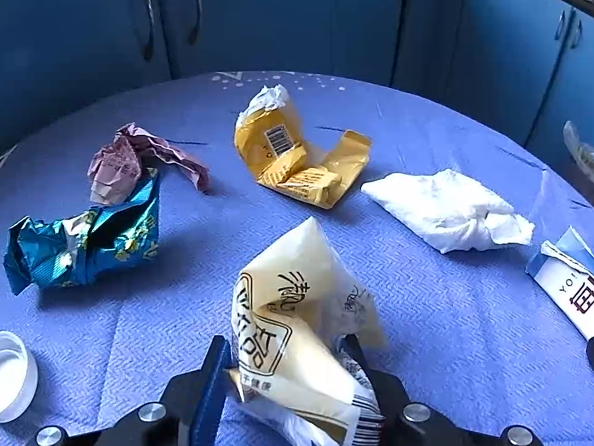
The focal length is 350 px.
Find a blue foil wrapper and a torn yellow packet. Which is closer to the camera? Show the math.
Blue foil wrapper: pixel (64, 251), depth ≈ 14.1 cm
Torn yellow packet: pixel (274, 151), depth ≈ 19.1 cm
Compare the depths: 14.1 < 19.1
Closer to the camera: blue foil wrapper
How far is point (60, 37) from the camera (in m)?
0.228
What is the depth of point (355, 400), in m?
0.077
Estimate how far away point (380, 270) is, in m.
0.165
